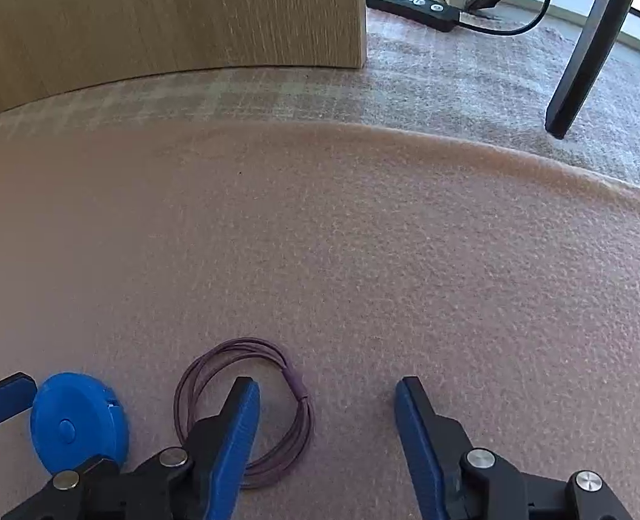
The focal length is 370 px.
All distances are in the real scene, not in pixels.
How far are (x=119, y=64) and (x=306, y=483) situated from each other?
29.0 centimetres

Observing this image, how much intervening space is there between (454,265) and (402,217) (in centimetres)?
2.9

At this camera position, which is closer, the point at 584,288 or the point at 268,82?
the point at 584,288

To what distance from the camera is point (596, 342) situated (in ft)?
0.38

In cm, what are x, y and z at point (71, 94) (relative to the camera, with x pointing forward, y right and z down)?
(24.9, -21.4, -14.8)

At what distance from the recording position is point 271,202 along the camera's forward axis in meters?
0.16

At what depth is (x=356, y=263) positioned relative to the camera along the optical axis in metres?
0.14

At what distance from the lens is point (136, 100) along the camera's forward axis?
0.720ft

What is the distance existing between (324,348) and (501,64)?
0.20 m

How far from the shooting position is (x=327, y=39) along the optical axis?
185 mm

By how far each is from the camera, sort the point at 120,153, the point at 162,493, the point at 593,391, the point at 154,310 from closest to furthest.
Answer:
the point at 162,493 → the point at 593,391 → the point at 154,310 → the point at 120,153

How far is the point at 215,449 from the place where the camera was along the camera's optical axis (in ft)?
0.26

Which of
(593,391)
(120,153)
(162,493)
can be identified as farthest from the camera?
(120,153)

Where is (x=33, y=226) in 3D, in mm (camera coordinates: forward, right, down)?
(188, -184, -26)

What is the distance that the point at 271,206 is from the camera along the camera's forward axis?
161 millimetres

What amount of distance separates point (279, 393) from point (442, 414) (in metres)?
0.06

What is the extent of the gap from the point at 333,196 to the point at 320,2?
4.39 inches

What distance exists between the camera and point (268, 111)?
190 millimetres

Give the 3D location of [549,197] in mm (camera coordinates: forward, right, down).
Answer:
(145, 103, -30)

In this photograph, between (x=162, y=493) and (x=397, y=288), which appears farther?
(x=397, y=288)

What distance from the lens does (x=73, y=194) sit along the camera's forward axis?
0.627 ft

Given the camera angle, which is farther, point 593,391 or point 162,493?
point 593,391

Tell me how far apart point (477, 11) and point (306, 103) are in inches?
6.52
